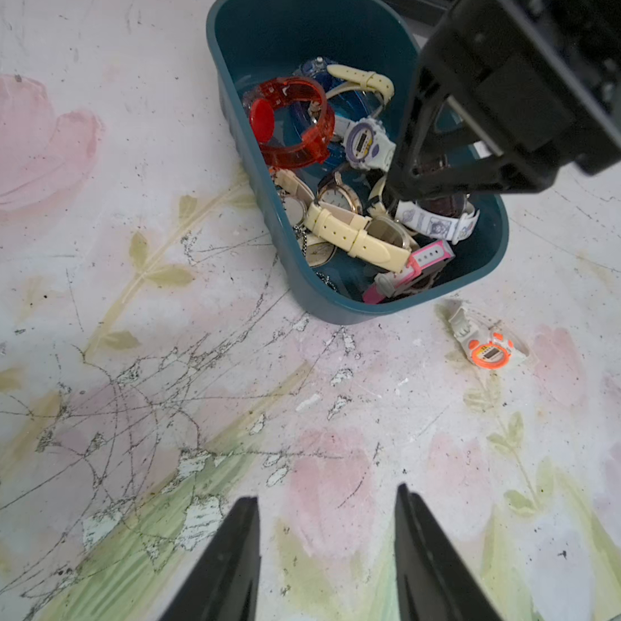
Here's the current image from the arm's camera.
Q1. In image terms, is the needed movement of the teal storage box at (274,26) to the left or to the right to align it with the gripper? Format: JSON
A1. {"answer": "right"}

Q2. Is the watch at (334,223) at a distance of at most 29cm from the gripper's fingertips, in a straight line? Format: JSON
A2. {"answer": true}

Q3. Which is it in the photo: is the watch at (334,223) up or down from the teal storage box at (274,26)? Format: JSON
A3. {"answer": "down"}

